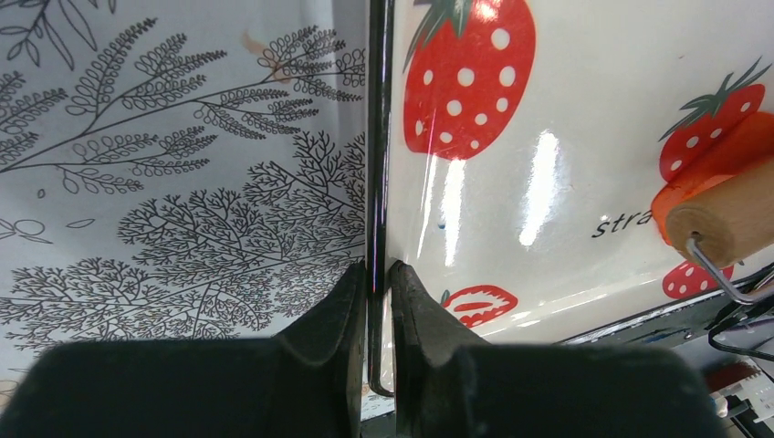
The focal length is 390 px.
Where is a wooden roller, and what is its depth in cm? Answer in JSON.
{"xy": [726, 214], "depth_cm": 15.0}
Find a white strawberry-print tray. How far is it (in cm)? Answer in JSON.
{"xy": [544, 87], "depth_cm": 12.4}
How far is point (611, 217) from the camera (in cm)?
19.3
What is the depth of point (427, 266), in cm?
17.0
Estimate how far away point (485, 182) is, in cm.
14.6
